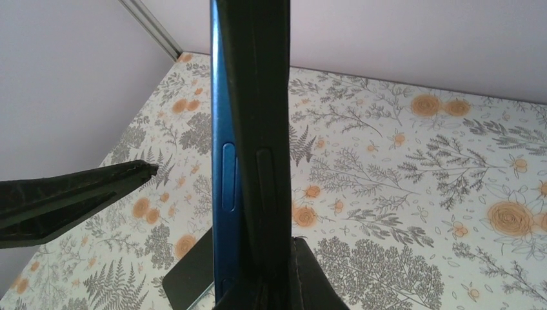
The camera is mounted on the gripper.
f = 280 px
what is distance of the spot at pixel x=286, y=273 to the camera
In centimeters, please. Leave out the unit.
7.2

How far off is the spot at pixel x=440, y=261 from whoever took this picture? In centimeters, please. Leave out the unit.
31.5

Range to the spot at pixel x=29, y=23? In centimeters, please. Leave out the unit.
52.4

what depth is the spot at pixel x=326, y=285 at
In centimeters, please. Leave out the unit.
6.2

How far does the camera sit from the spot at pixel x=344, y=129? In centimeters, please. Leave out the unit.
44.1

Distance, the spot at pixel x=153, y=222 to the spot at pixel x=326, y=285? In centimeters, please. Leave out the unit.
50.8

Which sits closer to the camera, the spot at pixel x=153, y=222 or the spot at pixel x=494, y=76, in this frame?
spot at pixel x=494, y=76

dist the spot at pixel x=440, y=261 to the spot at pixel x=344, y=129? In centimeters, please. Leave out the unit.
22.1

